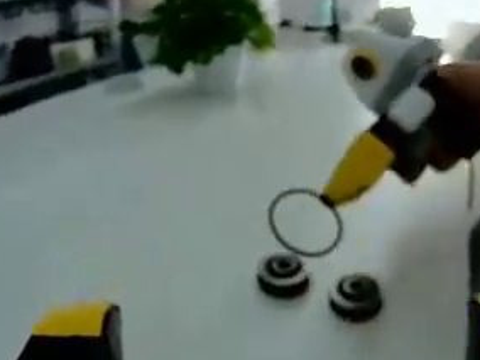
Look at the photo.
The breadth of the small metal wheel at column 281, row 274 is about 0.041 m.
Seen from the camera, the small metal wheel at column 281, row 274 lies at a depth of 0.276 m.
